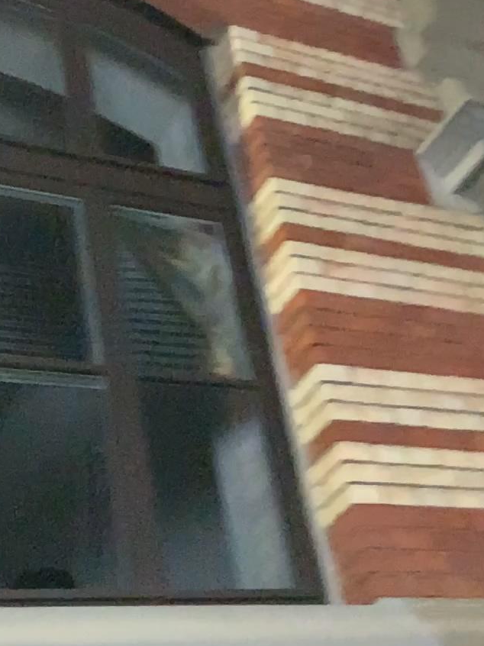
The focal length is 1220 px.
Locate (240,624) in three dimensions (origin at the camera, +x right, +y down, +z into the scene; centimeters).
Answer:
(0, 74, 311)

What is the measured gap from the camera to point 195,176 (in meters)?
4.62

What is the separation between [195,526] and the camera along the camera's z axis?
4.23m

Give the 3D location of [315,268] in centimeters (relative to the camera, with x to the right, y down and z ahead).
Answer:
(26, -19, 423)

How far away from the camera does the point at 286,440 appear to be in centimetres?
384

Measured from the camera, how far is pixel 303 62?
4799 millimetres

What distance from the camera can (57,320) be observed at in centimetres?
392

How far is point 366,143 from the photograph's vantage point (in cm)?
473

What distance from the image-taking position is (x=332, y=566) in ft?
11.8

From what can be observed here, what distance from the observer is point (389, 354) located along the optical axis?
413cm

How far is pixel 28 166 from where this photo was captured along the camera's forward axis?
4099mm
